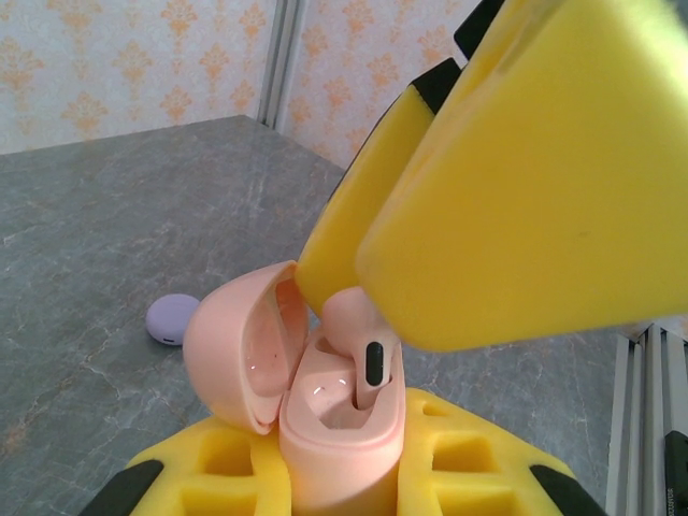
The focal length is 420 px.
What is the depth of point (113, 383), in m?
0.309
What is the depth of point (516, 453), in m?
0.064
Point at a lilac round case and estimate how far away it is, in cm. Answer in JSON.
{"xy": [173, 318], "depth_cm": 34.7}
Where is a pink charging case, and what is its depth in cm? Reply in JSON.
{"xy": [344, 431], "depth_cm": 6.2}
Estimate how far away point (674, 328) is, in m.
0.586
